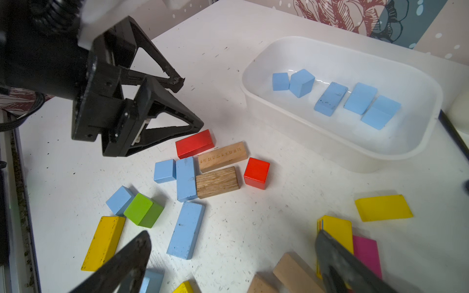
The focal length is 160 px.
the green block located at (144, 211) lateral offset from jaws: left by 11.8 centimetres
the blue cube located at (302, 79) distance (gripper tips): 27.9 centimetres
the blue block located at (183, 241) lateral displacement: left by 6.3 centimetres
